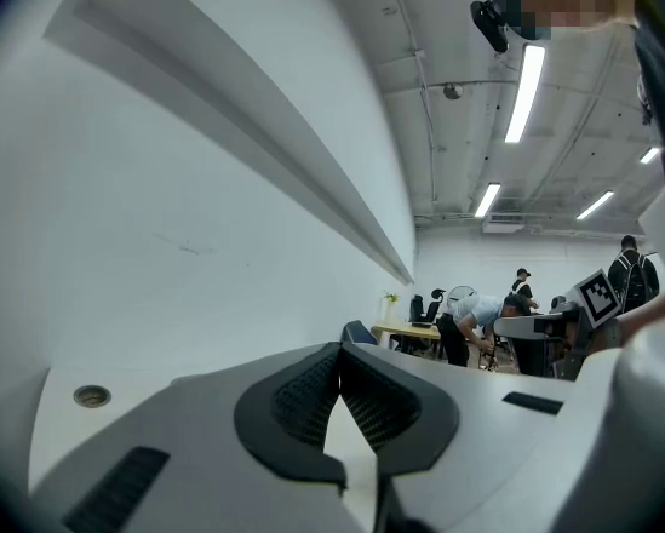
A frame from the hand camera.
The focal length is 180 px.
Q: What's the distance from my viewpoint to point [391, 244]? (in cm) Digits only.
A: 169
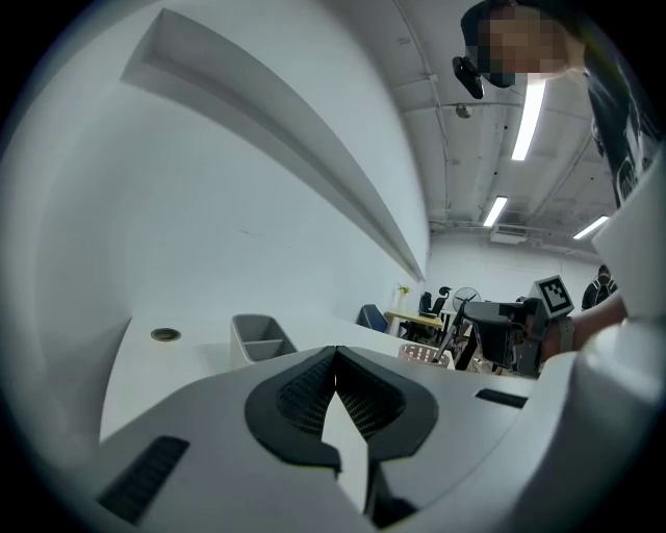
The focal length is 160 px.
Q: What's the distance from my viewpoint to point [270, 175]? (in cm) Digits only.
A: 49
